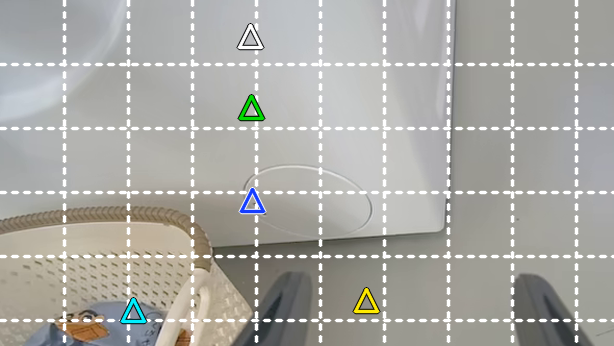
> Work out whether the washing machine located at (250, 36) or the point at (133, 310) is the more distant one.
point at (133, 310)
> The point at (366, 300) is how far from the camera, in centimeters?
44.7
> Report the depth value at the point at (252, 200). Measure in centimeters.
44.0
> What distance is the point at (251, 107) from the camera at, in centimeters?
34.9
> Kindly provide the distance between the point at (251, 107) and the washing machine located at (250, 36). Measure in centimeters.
5.8
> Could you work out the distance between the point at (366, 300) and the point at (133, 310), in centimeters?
22.2
